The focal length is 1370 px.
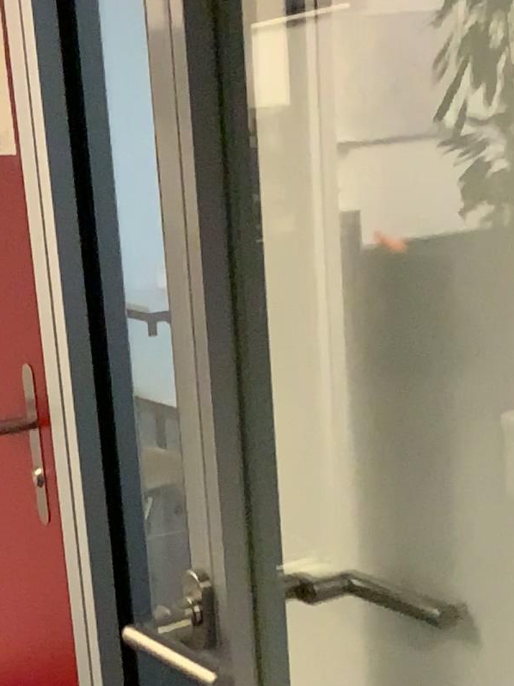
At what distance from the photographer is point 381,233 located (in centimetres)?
110

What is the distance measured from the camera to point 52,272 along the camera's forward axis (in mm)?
1771

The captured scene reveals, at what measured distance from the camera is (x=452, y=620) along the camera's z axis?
1.09m

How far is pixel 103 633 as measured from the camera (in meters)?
1.78

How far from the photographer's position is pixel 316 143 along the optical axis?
1.18 meters

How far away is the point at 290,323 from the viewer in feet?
4.12

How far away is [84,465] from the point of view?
1754 mm

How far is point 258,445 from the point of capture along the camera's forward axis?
3.46 feet

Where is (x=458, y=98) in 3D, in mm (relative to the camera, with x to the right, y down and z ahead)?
(140, -170, 1005)

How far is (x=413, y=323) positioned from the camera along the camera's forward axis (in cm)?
109
